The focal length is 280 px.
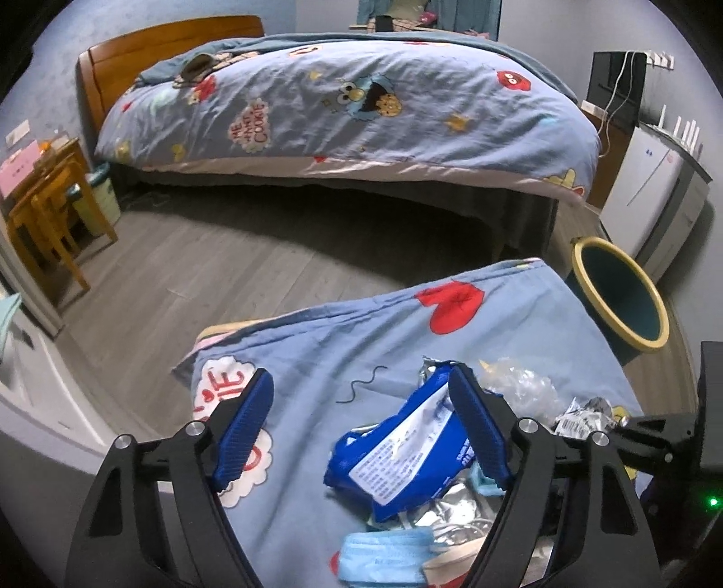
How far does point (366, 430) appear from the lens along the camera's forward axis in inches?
7.91

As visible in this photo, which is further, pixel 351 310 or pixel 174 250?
pixel 174 250

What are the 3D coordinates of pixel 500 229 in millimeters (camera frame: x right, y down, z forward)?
(329, -165, 586)

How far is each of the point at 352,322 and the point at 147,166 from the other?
1182mm

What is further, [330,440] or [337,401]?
[337,401]

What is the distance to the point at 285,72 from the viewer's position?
0.52m

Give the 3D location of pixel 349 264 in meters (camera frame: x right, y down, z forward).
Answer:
(-0.031, -0.086, 0.704)

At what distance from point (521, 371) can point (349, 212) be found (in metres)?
0.74

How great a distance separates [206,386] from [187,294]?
506mm

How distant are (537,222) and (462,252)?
0.25 metres

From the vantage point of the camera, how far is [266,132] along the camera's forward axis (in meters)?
0.60

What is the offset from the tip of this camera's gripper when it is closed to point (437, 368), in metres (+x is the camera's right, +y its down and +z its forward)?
(0.068, 0.028, 0.108)

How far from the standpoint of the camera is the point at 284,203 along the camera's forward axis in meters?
0.88

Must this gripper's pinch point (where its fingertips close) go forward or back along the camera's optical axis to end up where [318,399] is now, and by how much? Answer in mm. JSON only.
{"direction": "forward", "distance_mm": 112}

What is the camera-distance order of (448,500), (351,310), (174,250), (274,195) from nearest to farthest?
(448,500), (351,310), (174,250), (274,195)

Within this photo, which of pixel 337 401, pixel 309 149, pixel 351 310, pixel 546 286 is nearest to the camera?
pixel 337 401

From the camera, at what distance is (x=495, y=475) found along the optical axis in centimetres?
6.1

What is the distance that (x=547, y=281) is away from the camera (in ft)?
1.15

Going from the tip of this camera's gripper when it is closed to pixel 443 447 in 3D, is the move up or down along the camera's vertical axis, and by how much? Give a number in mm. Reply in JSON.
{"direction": "down", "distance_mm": 77}

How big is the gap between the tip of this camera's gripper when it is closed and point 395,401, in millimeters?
141

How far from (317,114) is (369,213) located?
366 millimetres

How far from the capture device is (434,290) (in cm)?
32.4

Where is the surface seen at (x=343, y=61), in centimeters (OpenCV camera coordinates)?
(-4.3, -55.3, 47.4)

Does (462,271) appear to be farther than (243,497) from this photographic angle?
Yes

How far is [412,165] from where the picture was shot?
51.0 cm

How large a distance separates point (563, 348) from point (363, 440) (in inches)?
10.99

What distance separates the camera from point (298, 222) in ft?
2.67
